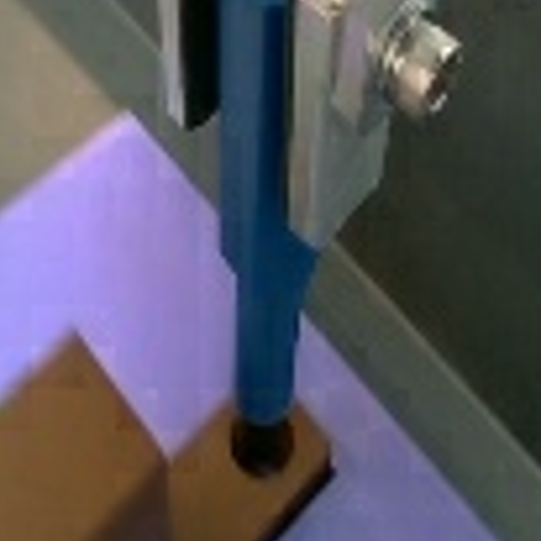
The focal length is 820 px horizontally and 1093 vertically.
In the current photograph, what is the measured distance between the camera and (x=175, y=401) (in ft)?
0.833

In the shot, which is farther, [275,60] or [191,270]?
[191,270]

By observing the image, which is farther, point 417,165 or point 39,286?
point 417,165

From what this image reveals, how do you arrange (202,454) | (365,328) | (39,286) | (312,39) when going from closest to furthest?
(312,39), (202,454), (39,286), (365,328)

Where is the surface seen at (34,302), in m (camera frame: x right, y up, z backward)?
(-0.078, -0.008, -0.266)

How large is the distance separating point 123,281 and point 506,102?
139mm

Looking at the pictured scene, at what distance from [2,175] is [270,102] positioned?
25.1 cm

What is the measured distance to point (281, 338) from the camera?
0.188 meters

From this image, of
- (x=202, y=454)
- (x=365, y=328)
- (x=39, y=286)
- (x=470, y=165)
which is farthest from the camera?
(x=365, y=328)

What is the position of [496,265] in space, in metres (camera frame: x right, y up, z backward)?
(0.083, 0.001, -0.306)

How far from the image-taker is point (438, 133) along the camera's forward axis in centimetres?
30.9

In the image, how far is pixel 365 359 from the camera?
0.330 m

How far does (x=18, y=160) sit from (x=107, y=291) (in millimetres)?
119

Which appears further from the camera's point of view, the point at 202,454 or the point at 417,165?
the point at 417,165

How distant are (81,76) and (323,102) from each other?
0.951ft

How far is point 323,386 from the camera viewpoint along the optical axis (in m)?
0.261

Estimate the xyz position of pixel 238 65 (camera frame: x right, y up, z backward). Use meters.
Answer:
(-0.005, 0.026, -0.139)

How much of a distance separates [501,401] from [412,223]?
0.204 ft

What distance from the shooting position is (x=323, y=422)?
254mm

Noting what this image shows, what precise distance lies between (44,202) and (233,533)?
0.382 ft

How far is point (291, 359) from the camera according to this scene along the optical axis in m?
0.198

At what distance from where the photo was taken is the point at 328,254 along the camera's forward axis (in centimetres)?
35.3

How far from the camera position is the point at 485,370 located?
32.0cm
